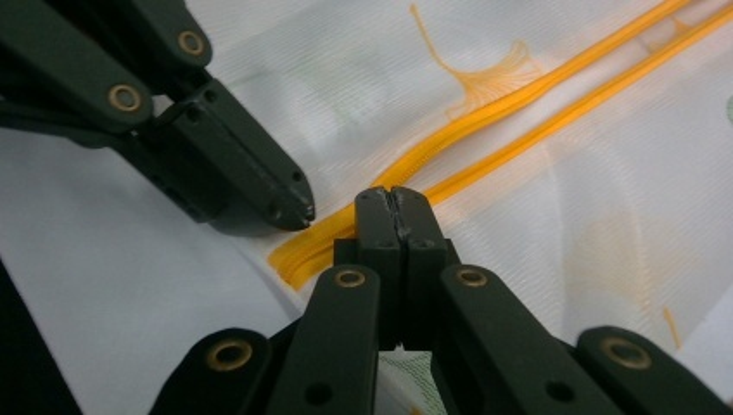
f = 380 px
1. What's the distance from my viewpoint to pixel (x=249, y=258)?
103 millimetres
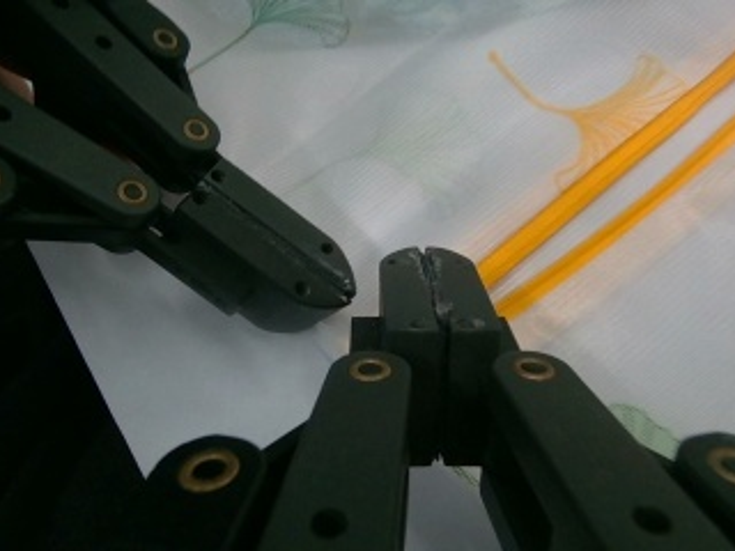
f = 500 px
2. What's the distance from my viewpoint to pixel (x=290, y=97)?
161 millimetres
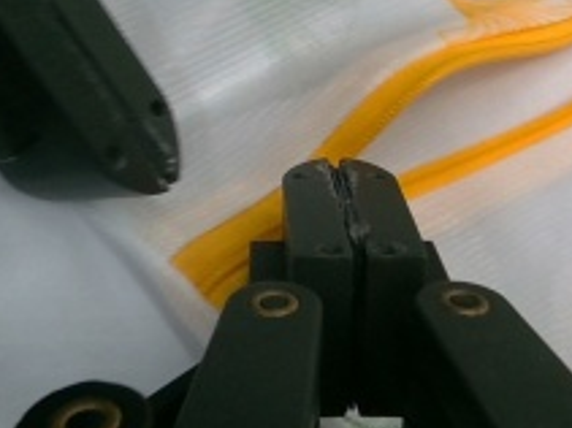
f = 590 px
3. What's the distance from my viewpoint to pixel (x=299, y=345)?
62 millimetres
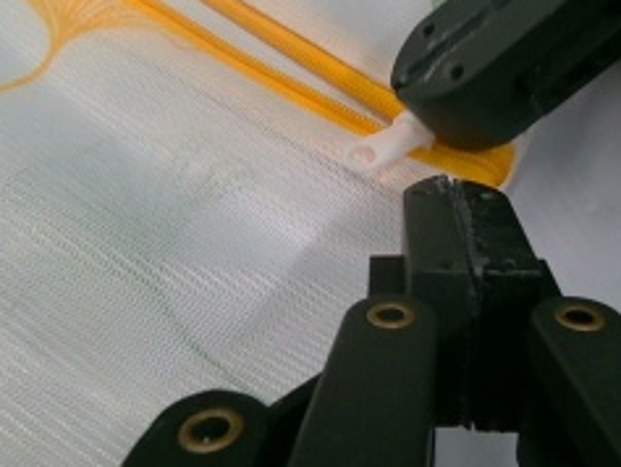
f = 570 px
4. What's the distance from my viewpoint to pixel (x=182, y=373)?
97 millimetres
